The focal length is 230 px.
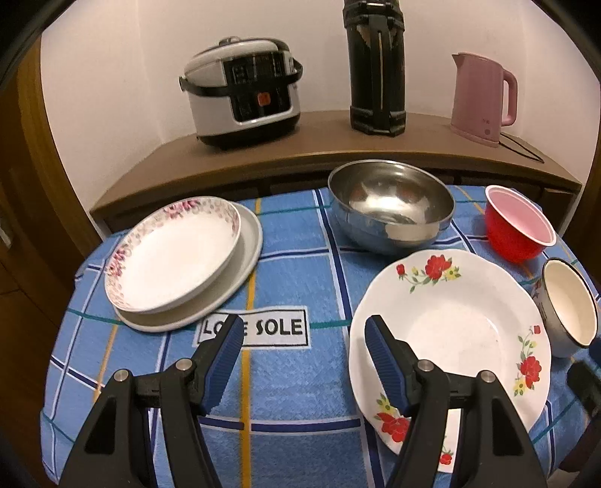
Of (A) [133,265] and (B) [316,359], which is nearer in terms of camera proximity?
(B) [316,359]

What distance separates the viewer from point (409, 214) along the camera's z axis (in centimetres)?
22.7

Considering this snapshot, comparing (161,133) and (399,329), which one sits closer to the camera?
(399,329)

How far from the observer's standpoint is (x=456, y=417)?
0.321 ft

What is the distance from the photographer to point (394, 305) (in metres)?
0.155

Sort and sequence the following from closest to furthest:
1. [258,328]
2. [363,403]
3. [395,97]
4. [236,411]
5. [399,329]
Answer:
[363,403]
[236,411]
[399,329]
[258,328]
[395,97]

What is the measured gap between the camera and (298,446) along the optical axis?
0.359ft

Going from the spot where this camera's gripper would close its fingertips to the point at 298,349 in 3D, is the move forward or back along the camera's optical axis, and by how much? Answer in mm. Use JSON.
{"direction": "forward", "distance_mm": 29}

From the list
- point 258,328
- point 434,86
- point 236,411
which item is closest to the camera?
point 236,411

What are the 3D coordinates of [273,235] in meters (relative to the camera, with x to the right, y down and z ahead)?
(-0.032, -0.025, 0.249)

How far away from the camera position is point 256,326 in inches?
6.85

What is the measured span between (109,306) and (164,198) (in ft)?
0.647

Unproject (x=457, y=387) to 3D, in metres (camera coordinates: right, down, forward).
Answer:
(0.057, 0.047, 0.060)

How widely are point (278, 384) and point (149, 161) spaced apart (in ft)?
1.867

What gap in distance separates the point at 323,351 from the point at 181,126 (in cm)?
73.8

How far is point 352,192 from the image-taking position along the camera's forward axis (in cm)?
23.2

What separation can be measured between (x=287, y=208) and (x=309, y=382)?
20.5cm

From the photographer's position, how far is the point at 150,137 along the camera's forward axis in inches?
19.95

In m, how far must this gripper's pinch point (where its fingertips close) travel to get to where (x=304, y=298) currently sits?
0.059

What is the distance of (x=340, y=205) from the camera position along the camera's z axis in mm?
184

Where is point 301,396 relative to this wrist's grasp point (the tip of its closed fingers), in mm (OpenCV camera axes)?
(0, 58, 4)

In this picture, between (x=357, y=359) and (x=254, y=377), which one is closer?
(x=357, y=359)

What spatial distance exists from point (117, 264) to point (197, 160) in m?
0.239

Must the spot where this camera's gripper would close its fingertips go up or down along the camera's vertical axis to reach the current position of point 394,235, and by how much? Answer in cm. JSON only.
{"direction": "up", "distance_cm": 5.2}

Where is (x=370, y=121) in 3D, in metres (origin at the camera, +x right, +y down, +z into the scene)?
(0.121, -0.243, 0.347)

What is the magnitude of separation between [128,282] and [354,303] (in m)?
0.239

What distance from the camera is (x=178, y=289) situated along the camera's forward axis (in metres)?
0.208
